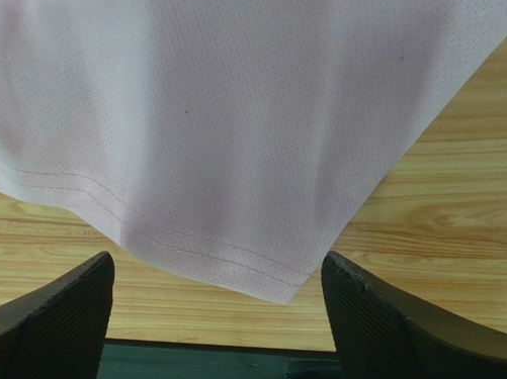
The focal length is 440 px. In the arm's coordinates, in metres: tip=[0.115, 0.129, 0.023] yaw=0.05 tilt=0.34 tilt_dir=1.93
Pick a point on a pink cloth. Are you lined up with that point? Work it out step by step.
Pink cloth: at (195, 103)
Spot straight below the gripper: (227, 221)
Error right in the image ≈ -0.011 m
Error up in the image ≈ 0.048 m
Image right, in the arm's axes = (cos(yaw), sin(yaw)) = (cos(0.05), sin(0.05)) = (0.999, 0.050)
Image up, in the arm's axes = (-sin(yaw), cos(yaw)) = (-0.050, 0.999)
Move = error right * image right + error up * image up = -0.011 * (0.999, 0.050) + 0.048 * (-0.050, 0.999) = (-0.013, 0.047) m
New position = tip + move = (0.115, 0.129) + (-0.013, 0.047) = (0.102, 0.176) m
Distance to move = sqrt((-0.013)^2 + 0.047^2) = 0.049 m
Lined up (within 0.02 m)? 0.049 >= 0.02, so no
